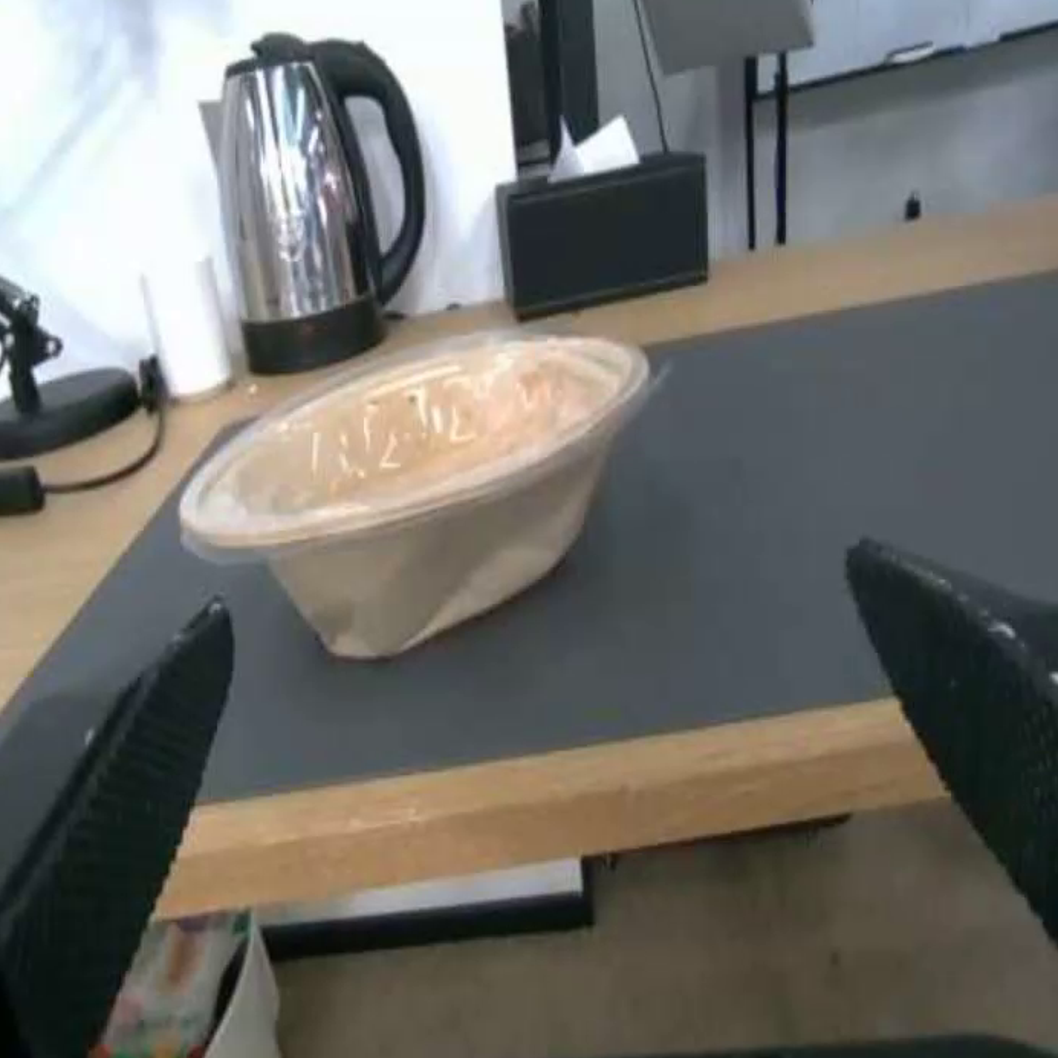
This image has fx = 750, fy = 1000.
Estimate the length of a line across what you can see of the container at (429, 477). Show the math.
Actual span ≈ 13.1 cm
Edge pixels: (373, 364), (494, 606)
Span in pixels = √((494 - 373)² + (606 - 364)²) = 271 px
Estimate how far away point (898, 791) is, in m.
0.23
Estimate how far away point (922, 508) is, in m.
0.34
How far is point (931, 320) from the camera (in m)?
0.54
